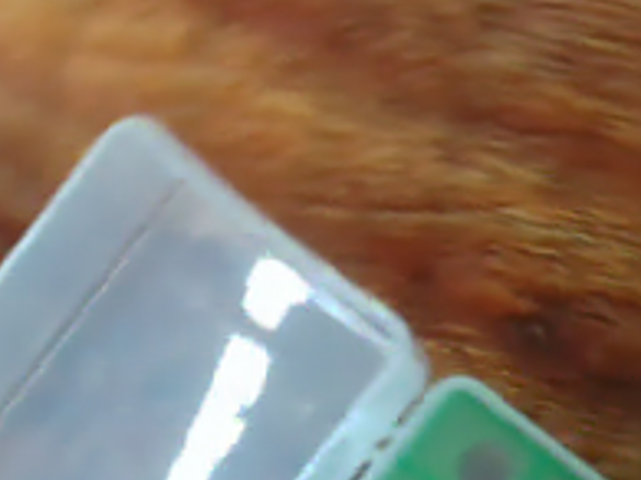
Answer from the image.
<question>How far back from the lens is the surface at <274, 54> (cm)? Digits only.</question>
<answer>44.2</answer>
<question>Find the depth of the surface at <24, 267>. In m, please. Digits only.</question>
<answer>0.437</answer>
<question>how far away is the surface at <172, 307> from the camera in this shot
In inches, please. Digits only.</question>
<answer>17.1</answer>
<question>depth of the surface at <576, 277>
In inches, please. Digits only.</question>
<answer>16.9</answer>
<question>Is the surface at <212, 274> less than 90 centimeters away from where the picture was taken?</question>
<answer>Yes</answer>
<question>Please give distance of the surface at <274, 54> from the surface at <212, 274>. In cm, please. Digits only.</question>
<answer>6.7</answer>
